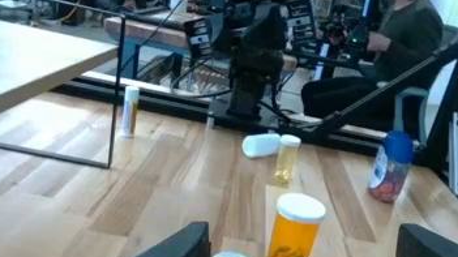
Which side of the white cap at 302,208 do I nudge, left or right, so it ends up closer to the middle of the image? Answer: Right.
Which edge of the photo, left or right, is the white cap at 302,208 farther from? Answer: Left.
